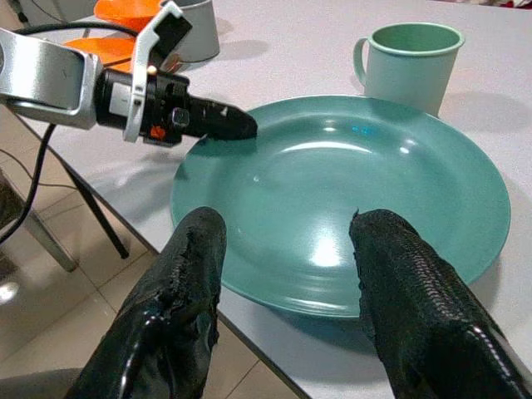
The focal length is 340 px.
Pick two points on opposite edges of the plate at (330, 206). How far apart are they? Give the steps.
Physical size ≈ 21.9 cm
Edges: (171, 206), (509, 206)
Size in pixels = 509 - 171 = 338 px
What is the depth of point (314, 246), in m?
0.233
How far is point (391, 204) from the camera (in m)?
0.258
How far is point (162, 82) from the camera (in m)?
0.260
